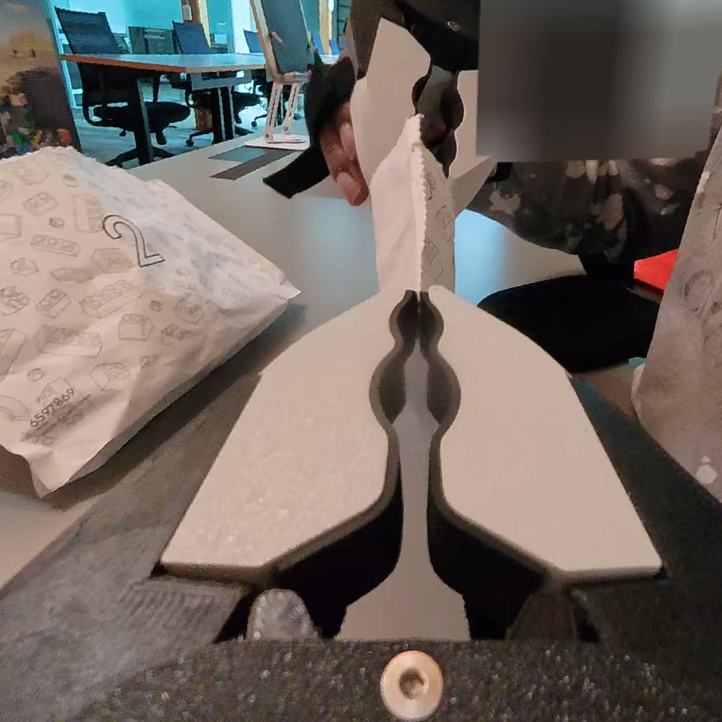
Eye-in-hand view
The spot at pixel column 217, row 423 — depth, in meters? 0.088 meters
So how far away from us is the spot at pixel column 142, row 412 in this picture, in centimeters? 30.2 centimeters
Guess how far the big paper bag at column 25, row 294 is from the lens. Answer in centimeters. 30.3 centimeters
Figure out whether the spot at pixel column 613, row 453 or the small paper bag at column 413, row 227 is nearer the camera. the spot at pixel column 613, row 453
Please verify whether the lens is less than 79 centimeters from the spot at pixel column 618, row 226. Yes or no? yes
